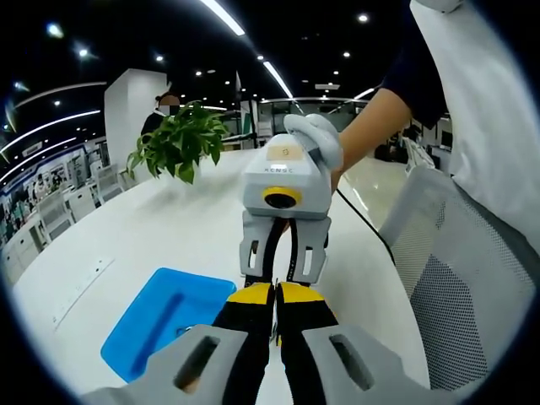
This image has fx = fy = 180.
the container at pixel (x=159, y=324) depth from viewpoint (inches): 6.3
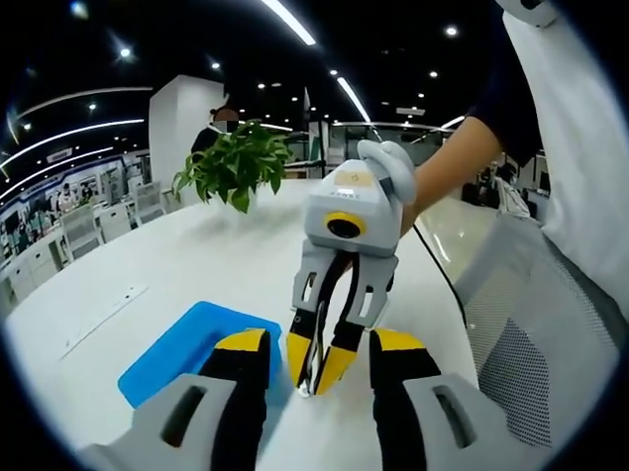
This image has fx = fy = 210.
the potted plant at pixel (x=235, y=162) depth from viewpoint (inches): 20.2
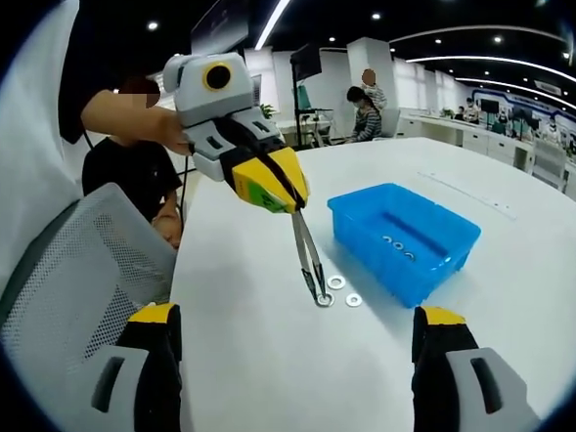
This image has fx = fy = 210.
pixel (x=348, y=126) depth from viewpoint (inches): 172.5
